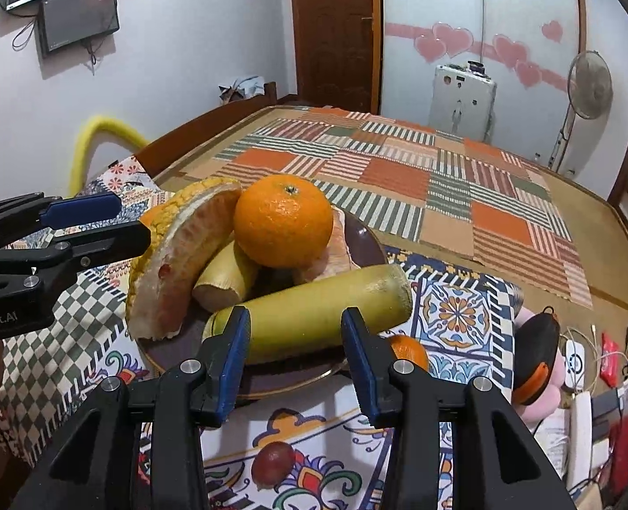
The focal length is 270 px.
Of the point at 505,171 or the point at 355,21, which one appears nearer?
the point at 505,171

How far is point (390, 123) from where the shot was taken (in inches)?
40.14

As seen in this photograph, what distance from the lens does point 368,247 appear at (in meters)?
0.20

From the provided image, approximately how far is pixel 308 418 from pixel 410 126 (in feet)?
3.80

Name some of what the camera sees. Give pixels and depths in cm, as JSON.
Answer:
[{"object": "small orange", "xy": [410, 349], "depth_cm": 13.7}, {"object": "reddish grape-like fruit", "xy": [274, 462], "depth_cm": 10.8}]

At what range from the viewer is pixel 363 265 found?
0.19 m

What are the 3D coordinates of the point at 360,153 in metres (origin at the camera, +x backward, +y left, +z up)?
(-0.791, -0.146, 0.308)

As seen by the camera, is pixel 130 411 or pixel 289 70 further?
pixel 289 70

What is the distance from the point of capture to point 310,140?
34.28 inches

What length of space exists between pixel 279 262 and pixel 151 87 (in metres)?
1.56

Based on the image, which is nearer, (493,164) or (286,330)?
(286,330)

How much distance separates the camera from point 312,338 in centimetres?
13.2

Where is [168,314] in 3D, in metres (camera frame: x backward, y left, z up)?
(-0.147, 0.087, -0.037)

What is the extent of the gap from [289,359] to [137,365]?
0.366 ft

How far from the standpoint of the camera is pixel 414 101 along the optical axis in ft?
5.34

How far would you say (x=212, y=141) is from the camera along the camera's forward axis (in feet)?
2.93

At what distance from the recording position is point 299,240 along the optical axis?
6.00 inches

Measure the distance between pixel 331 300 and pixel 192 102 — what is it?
5.926ft
